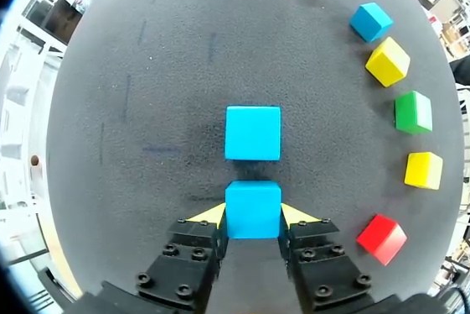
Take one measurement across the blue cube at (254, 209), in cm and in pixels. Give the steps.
Actual size: about 3.1 cm
Endpoints: (225, 209), (281, 209)
Size in the image = 281 - 225 = 56 px
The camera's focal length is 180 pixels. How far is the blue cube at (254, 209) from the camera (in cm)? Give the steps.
Distance = focal length * actual size / size in the image = 180 * 3.1 / 56 = 10.0 cm
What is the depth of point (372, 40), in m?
0.129
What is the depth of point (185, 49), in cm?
13.4
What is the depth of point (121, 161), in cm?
12.6
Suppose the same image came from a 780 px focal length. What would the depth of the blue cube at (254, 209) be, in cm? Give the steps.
Distance = focal length * actual size / size in the image = 780 * 3.1 / 56 = 43.2 cm
